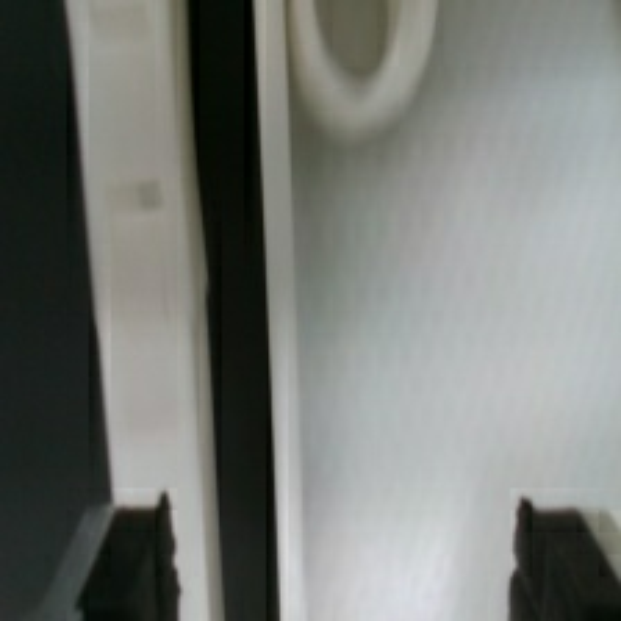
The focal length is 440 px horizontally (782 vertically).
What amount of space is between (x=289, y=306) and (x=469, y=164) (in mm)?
60

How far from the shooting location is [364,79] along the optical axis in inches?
5.01

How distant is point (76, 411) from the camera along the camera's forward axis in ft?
0.420

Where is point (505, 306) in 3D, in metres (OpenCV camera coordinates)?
(0.060, 0.000, 0.139)

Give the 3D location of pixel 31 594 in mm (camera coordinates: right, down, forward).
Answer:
(-84, 48, 130)

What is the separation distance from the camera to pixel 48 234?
4.85 inches

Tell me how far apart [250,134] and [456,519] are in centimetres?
9.4

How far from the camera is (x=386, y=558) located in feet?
0.461

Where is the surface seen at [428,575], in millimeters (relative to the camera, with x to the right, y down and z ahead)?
(37, 49, 143)

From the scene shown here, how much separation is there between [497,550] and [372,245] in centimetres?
7.1

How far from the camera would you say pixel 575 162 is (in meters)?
0.138

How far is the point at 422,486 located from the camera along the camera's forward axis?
140 millimetres

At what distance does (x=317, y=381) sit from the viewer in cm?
13.4

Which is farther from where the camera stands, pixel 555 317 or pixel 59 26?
pixel 555 317

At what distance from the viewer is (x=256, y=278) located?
0.130 meters

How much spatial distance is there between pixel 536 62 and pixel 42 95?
142 millimetres

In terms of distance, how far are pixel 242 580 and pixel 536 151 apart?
11.8 cm

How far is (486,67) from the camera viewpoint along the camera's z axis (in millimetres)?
132

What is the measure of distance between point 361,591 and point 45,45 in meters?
0.128
